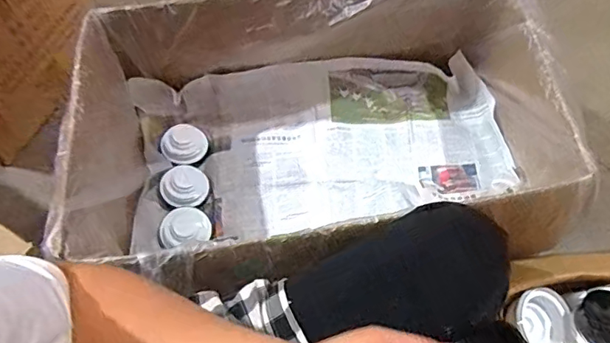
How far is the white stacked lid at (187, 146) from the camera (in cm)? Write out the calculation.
Edges: (159, 144), (209, 144)
Real size ≈ 9.6 cm
Apparent size = 209 - 159 = 50 px
Focal length ≈ 500 px
Depth = focal length × real size / apparent size = 500 × 9.6 / 50 = 96.0 cm
